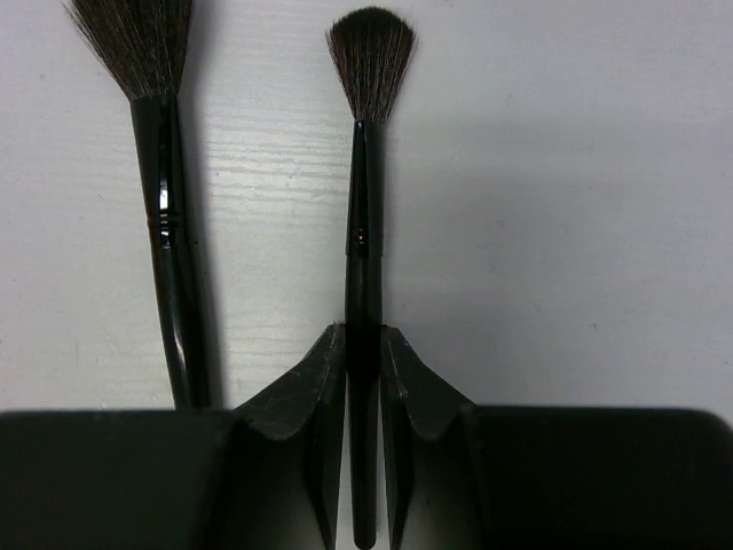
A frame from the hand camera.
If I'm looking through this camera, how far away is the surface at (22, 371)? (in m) Close to 0.157 m.
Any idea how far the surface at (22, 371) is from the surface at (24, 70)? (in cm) 10.1 cm
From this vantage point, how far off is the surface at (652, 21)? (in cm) Close to 13.3 cm.
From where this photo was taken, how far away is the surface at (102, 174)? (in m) It's roughly 0.146 m from the lens.
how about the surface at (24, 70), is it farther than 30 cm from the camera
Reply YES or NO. NO.
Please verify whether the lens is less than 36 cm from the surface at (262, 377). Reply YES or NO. YES.
